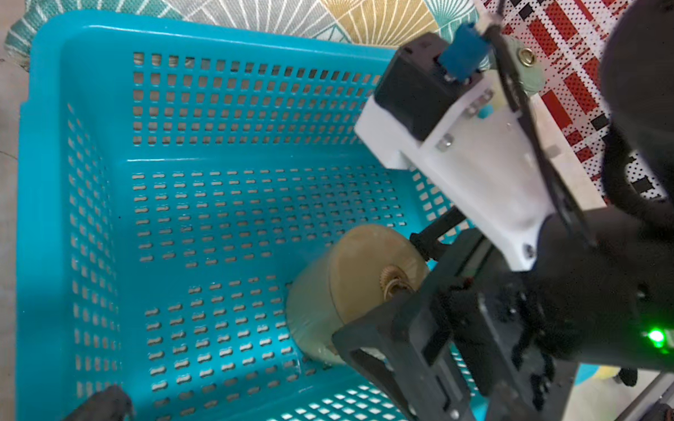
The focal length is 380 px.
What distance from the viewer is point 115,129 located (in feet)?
0.85

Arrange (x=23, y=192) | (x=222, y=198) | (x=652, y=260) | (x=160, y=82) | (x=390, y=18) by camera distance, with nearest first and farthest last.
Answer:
(x=652, y=260) < (x=23, y=192) < (x=160, y=82) < (x=222, y=198) < (x=390, y=18)

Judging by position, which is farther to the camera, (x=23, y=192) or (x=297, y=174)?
(x=297, y=174)

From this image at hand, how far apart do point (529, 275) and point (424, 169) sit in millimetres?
56

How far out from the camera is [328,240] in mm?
346

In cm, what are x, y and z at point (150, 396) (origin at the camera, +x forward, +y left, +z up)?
(23.5, 12.0, -11.1)

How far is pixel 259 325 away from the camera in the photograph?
0.940 feet

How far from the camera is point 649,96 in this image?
0.276ft

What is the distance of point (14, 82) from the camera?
0.26 metres

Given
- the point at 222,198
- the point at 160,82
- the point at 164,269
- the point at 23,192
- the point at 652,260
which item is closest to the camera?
the point at 652,260

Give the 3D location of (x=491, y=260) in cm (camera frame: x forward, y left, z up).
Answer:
(15.9, -6.0, -1.8)

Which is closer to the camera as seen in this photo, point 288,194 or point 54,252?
point 54,252

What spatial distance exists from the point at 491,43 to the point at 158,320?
24.6cm

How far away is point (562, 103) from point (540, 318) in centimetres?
67.0

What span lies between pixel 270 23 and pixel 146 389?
252 mm

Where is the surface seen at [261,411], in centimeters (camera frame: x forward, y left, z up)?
(25.9, 5.3, -12.8)

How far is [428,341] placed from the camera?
15.2 cm

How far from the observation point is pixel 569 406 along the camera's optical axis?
41.4 centimetres

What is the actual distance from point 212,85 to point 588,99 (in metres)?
0.66

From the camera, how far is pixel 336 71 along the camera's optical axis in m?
0.30

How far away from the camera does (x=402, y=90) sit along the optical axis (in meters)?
0.15

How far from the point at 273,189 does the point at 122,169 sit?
125 mm

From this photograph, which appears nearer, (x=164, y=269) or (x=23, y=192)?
(x=23, y=192)
